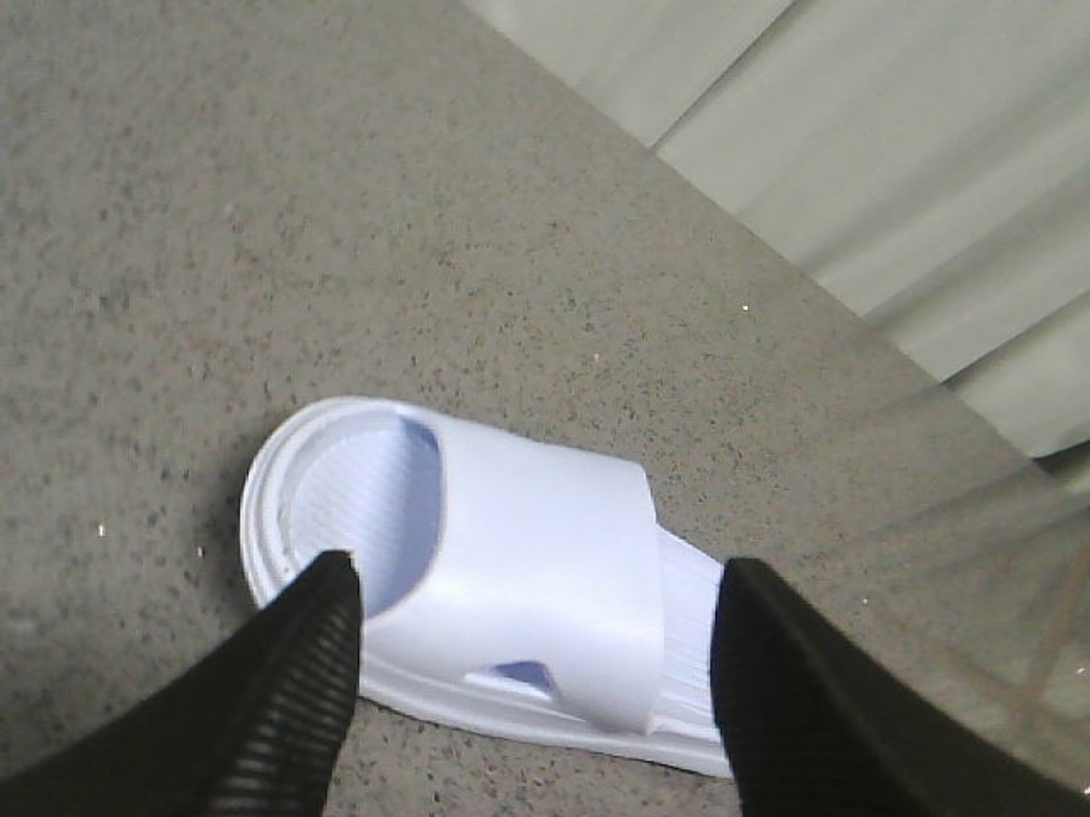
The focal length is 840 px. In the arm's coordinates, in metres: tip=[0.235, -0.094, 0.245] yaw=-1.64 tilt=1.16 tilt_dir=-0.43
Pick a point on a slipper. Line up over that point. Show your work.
Slipper: at (535, 613)
Going straight down, the gripper lands at: (152, 791)
Gap right in the image ≈ 0.077 m
Gap up in the image ≈ 0.049 m
Image right, in the arm's axes = (cos(yaw), sin(yaw)) = (cos(-1.64), sin(-1.64)) = (-0.069, -0.998)
Image up, in the arm's axes = (-sin(yaw), cos(yaw)) = (0.998, -0.069)
Move = gap right × image right + gap up × image up = 0.077 × (-0.069, -0.998) + 0.049 × (0.998, -0.069) = (0.044, -0.080) m
Target = tip + move = (0.235, -0.094) + (0.044, -0.080) = (0.279, -0.174) m
Length of the move = √(0.044² + (-0.080)²) = 0.091 m
Already lined up (within 0.02 m)? 0.091 ≥ 0.02, so no
